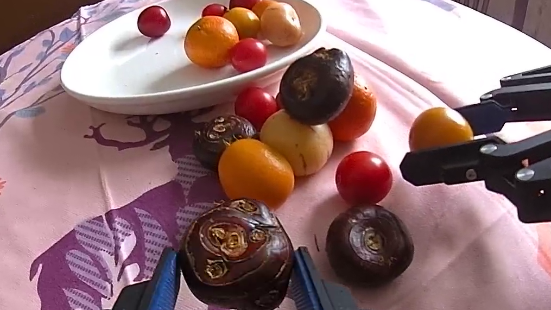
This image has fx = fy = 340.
Q: Between the white plate seen at x=119, y=70 and the image centre, which has the smaller pixel x-coordinate, the object or the centre? Format: JSON
A: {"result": "the object"}
Q: Moving sideways at a steady speed, the white plate seen at x=119, y=70 would exit the picture slowest by heading which way, right or left? Format: JSON
A: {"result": "right"}
Q: If the photo is revealed on screen with a downward wipe, which of the small orange seen at x=252, y=171 or the dark passion fruit seen at x=237, y=249 shows up first? Format: JSON
A: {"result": "the small orange"}
